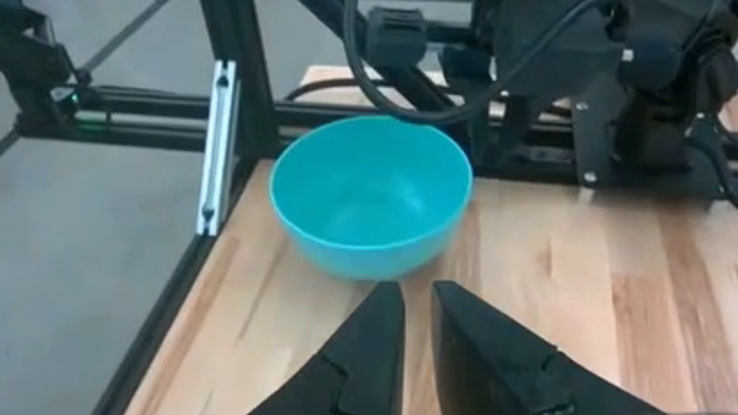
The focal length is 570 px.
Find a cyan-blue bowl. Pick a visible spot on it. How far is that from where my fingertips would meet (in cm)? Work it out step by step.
Where the fingertips would meet: at (415, 299), depth ≈ 10.9 cm
Cyan-blue bowl: at (371, 176), depth ≈ 48.2 cm
Forward = object depth - fingertip depth = 48.2 - 10.9 = 37.3 cm
Right of the fingertips ≈ -0.1 cm
Down from the fingertips ≈ -4.0 cm
Total distance = √(forward² + right² + down²) = √(37.3² + (-0.1)² + (-4.0)²) = 37.5 cm
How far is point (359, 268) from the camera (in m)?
0.393
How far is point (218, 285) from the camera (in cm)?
45.0
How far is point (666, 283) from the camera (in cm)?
42.3
